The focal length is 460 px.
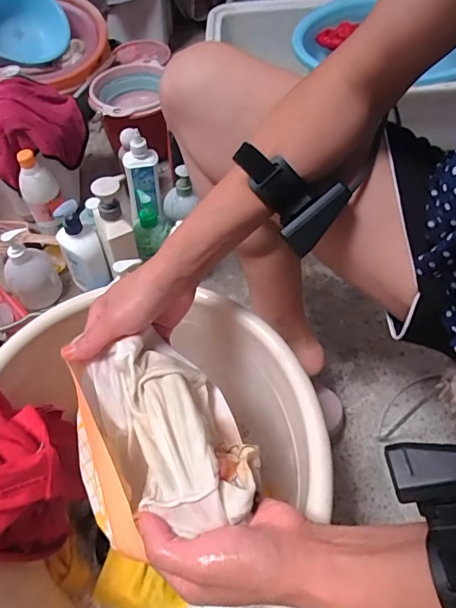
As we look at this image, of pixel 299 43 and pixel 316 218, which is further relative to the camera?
pixel 299 43

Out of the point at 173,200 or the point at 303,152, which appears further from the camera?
the point at 173,200

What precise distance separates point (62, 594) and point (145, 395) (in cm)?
30.9

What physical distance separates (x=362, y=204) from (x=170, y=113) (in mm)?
200

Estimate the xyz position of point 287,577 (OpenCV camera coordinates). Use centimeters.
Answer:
(3.2, 15.3, 29.3)

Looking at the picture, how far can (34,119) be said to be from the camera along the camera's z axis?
749mm

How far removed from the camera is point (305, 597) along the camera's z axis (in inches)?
11.70

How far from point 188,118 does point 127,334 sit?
0.681 feet

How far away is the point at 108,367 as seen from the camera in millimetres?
390

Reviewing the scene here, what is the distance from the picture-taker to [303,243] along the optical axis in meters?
0.399

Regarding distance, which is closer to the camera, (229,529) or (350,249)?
(229,529)

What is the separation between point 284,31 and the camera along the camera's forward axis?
0.985m

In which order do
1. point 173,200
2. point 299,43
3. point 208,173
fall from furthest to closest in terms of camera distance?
point 299,43 > point 173,200 > point 208,173

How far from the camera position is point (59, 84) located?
966mm

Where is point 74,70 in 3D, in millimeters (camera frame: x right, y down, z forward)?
(-361, -550, 979)

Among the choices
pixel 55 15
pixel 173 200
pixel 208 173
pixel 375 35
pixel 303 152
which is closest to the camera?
pixel 375 35

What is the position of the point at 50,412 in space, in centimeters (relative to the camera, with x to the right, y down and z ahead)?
(-19.5, 11.5, 50.6)

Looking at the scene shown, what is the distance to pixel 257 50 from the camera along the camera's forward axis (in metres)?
0.994

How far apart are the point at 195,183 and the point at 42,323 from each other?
0.725 ft

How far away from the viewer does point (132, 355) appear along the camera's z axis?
37.4cm

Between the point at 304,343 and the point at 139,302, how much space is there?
1.028 feet

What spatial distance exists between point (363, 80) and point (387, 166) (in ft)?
0.324

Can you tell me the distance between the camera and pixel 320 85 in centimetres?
35.0
